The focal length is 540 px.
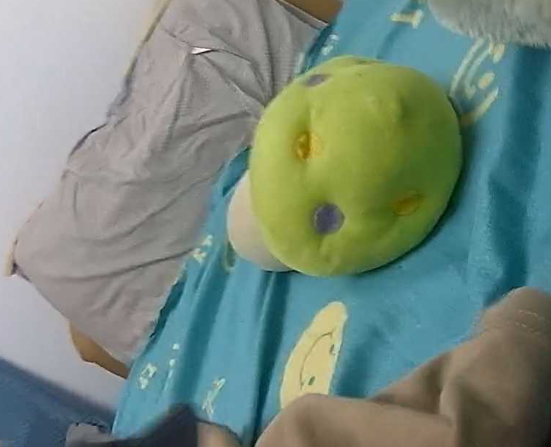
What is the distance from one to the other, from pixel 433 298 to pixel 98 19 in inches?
38.73

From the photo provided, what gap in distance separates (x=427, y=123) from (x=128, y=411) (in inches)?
24.71

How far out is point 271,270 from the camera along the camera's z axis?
38.5 centimetres

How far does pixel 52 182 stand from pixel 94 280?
292 millimetres

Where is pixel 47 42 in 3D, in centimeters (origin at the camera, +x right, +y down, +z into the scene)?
(-46.6, -37.4, 99.4)

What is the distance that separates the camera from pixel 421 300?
228mm

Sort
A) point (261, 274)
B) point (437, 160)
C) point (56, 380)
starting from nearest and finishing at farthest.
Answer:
point (437, 160) → point (261, 274) → point (56, 380)

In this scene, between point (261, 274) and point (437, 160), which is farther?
point (261, 274)

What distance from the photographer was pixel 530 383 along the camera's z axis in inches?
3.96

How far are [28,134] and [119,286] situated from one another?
1.352 ft

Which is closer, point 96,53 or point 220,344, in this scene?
point 220,344

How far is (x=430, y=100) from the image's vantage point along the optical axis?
261mm

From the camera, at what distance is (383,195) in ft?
0.832

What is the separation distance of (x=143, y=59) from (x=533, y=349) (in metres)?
0.925

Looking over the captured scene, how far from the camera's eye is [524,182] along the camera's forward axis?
0.199 meters

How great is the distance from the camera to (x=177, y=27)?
0.883m

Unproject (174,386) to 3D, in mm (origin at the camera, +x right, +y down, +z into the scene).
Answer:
(-98, 151, 492)

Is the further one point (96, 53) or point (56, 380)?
point (56, 380)

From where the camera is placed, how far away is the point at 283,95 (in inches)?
11.64

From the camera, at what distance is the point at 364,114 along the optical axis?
25.7 cm

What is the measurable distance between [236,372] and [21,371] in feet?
3.358

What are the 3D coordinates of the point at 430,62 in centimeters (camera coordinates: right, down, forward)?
(10.6, -11.6, 36.1)

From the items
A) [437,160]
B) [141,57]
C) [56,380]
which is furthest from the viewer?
[56,380]
